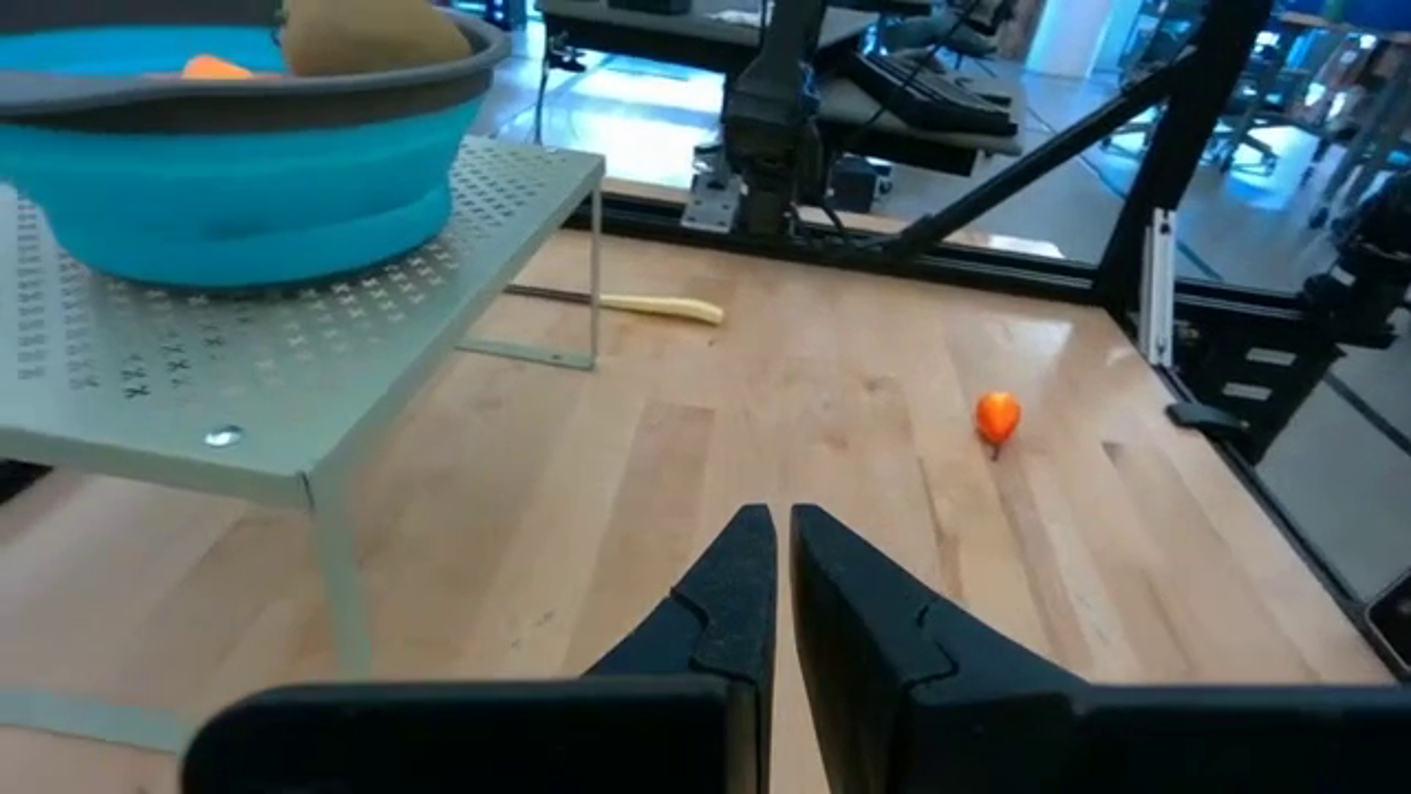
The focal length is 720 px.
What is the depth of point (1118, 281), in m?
0.717
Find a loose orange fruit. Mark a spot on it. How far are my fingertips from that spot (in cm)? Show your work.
Where the fingertips would meet: pixel (777, 529), depth ≈ 11.0 cm
Loose orange fruit: pixel (997, 413), depth ≈ 49.4 cm
Ahead = object depth - fingertip depth = 49.4 - 11.0 = 38.4 cm
Right of the fingertips ≈ 18.9 cm
Down from the fingertips ≈ -1.3 cm
Distance = √(ahead² + right² + down²) = √(38.4² + 18.9² + (-1.3)²) = 42.8 cm
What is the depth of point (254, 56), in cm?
32.7
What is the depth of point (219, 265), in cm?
23.6
